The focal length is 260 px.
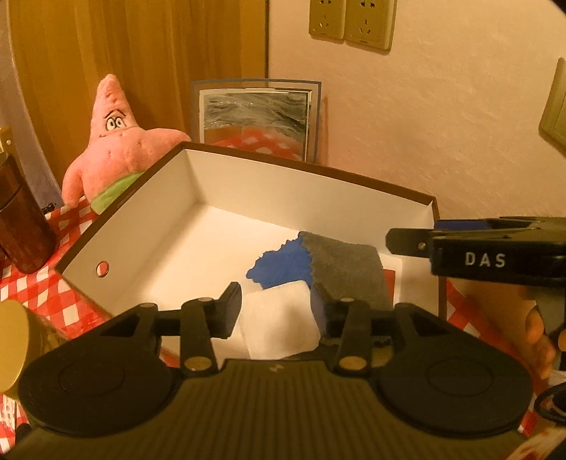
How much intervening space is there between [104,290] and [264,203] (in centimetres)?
24.4

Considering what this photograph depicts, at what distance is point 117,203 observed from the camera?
26.3 centimetres

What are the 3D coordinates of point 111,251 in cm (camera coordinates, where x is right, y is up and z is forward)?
(-19.2, -3.1, 26.6)

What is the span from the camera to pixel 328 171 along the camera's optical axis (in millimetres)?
301

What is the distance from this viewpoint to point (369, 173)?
0.408 meters

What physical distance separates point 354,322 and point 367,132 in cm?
36.0

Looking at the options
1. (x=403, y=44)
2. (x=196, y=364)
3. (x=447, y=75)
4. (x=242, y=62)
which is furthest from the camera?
(x=242, y=62)

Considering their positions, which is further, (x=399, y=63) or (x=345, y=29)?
(x=345, y=29)

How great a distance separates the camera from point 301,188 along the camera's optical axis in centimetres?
32.8

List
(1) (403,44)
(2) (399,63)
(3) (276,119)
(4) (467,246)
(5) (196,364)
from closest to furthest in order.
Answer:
(5) (196,364) < (4) (467,246) < (1) (403,44) < (2) (399,63) < (3) (276,119)

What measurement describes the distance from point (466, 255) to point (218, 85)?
42.9 centimetres

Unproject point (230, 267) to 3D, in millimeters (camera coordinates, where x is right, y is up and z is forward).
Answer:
(-60, -57, 342)

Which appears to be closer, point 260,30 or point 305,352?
point 305,352

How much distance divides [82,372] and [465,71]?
0.366 m

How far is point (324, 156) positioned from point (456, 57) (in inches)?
12.44

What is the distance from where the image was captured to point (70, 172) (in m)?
0.322

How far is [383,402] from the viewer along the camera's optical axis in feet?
0.149

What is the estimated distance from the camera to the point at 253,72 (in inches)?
20.01

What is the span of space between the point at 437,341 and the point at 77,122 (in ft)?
1.840

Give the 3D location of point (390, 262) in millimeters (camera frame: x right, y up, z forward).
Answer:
(158, -53, 339)

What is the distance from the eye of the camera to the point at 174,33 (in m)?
0.364

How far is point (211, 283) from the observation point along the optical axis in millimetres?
324
